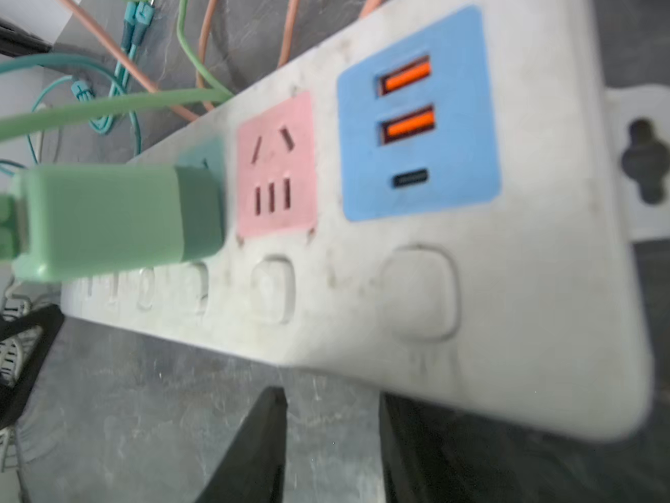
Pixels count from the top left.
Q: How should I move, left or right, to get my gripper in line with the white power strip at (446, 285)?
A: Right.
